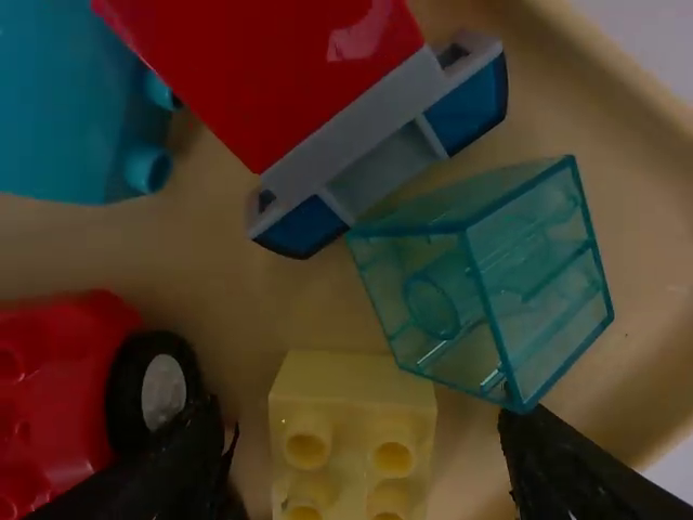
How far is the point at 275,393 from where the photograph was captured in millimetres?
79

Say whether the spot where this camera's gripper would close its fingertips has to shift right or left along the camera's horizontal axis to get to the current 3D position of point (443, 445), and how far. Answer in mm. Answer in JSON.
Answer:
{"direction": "right", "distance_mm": 21}

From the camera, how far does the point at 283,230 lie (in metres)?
0.07

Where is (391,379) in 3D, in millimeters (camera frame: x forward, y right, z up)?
(87, 7, -24)

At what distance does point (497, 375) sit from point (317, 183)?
4.2 centimetres

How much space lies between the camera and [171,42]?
54 mm

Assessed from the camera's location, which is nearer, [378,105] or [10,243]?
[378,105]

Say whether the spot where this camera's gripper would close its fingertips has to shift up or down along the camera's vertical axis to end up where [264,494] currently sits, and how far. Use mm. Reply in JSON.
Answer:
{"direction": "down", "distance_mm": 27}

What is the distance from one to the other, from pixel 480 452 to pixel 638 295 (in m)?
0.05

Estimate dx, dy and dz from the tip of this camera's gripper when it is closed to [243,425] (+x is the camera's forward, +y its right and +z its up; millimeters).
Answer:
(11, -29, -6)

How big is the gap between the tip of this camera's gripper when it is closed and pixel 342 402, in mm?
19

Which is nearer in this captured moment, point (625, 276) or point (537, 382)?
point (537, 382)

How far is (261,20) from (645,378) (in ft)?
0.33

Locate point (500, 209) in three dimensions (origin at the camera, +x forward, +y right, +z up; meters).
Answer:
(0.061, 0.021, 0.008)

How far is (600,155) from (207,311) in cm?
8.8

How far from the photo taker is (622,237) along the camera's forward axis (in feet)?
0.27

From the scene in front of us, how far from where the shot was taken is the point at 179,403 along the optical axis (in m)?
0.09

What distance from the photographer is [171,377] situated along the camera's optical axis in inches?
3.45

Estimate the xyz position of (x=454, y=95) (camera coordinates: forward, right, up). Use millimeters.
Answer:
(66, 15, 26)

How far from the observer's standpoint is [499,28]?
74 millimetres

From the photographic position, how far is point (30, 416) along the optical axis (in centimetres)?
7.4

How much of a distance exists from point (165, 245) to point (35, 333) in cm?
2.9

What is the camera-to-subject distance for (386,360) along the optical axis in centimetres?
9.4

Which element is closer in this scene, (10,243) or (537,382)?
(537,382)

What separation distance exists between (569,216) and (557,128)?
2.0 centimetres
